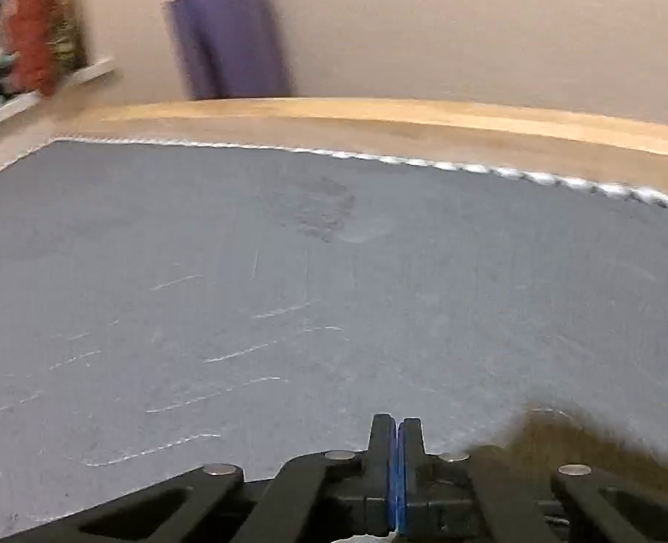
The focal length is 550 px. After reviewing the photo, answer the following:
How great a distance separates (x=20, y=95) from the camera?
3.904 ft

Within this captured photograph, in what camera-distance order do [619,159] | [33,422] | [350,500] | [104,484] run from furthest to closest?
[619,159] → [33,422] → [104,484] → [350,500]

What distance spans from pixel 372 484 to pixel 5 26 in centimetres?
157.0

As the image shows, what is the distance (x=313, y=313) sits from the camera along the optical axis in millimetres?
422

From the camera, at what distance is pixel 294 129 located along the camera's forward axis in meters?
0.737

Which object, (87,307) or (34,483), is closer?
(34,483)

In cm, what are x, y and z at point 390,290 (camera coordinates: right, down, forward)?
(4.3, 1.4, 42.6)

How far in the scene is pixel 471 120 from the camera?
0.608m

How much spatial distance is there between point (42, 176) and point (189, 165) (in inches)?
18.61

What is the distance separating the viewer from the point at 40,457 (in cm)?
34.4

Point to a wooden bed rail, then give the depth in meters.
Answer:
(514, 131), 0.544 meters

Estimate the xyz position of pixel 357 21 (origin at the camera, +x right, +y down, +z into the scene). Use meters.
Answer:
(0.035, -0.495, 1.016)

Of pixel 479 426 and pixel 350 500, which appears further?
pixel 479 426

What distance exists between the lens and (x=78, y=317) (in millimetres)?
505

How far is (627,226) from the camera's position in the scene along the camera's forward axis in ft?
1.413

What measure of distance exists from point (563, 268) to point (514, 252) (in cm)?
4.7

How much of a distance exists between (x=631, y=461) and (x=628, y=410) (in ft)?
0.122

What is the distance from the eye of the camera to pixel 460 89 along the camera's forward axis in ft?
3.134
